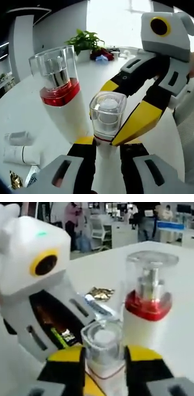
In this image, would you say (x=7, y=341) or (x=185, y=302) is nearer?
(x=7, y=341)

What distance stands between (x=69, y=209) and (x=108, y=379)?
152.93 inches

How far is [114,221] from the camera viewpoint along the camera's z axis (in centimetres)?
317.5

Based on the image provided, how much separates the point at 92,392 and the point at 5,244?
0.151m

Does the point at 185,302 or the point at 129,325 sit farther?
the point at 185,302

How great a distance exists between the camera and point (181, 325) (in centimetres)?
25.5

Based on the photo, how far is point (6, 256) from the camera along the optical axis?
8.7cm

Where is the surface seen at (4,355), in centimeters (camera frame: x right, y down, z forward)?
(-17.2, 11.0, 21.8)

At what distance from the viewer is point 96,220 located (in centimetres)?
310.5

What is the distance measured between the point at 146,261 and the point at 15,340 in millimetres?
276

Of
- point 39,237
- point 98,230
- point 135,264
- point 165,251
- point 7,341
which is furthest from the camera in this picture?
point 98,230

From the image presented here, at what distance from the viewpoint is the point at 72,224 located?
10.986 feet

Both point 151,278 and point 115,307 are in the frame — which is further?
point 115,307

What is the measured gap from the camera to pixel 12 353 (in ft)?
0.733

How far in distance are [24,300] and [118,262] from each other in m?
0.525

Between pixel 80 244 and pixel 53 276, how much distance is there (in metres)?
3.577

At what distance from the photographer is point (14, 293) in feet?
0.351

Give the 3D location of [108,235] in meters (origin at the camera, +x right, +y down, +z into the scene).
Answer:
(0.249, -1.468, 3.159)

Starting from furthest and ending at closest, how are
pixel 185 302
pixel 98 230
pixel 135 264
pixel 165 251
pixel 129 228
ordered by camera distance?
pixel 98 230 → pixel 129 228 → pixel 165 251 → pixel 185 302 → pixel 135 264

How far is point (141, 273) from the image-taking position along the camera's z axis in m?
0.111

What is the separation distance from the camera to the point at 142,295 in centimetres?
11.5

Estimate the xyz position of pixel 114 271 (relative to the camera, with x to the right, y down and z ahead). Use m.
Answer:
(0.064, -0.102, 0.526)

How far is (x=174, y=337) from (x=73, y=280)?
1.156 ft
